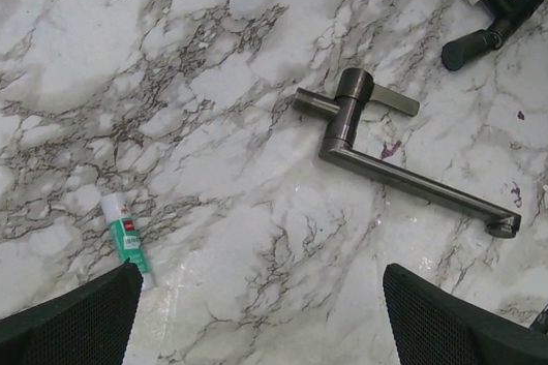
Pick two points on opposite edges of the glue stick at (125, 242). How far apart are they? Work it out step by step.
Actual span ≈ 2.0 cm
Edge pixels: (114, 246), (139, 238)
Span in the image = √((139 − 114)² + (246 − 238)²) = 26 px
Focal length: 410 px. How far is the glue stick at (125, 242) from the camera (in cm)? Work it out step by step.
Distance from the camera = focal length × actual span ÷ span in the image = 410 × 2.0 ÷ 26 = 31.5 cm
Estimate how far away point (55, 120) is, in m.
0.345
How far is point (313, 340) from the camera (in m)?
0.346
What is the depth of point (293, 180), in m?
0.364
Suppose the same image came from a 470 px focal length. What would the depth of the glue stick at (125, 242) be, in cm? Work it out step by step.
Distance from the camera = focal length × actual span ÷ span in the image = 470 × 2.0 ÷ 26 = 36.2 cm
